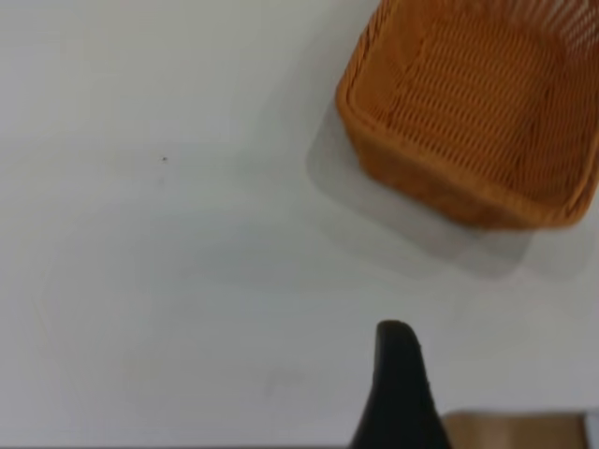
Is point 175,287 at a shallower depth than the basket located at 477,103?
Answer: Yep
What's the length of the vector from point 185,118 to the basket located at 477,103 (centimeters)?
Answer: Around 25 cm.
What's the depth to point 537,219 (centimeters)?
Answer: Approximately 37 cm.
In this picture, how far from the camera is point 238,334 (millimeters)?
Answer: Looks like 379 mm.
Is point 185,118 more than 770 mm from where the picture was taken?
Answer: Nope
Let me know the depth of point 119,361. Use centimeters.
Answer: Around 36 cm.
